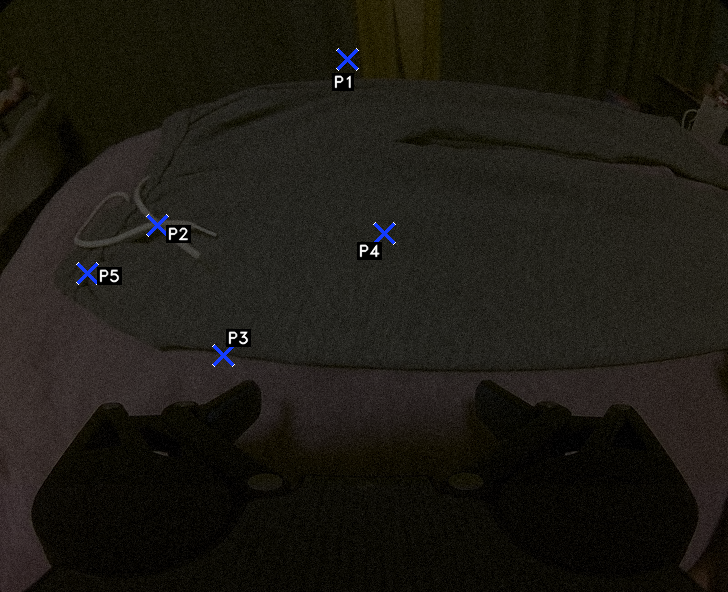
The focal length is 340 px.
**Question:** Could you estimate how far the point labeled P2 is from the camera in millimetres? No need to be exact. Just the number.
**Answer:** 261

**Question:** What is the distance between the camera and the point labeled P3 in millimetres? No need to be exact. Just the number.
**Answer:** 207

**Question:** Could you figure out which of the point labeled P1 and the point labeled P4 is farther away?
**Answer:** point labeled P1

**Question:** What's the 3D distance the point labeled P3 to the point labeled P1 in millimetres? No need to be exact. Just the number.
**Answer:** 1187

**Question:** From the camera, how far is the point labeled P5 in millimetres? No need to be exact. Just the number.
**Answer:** 242

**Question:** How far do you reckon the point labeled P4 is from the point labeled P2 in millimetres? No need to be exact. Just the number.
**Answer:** 207

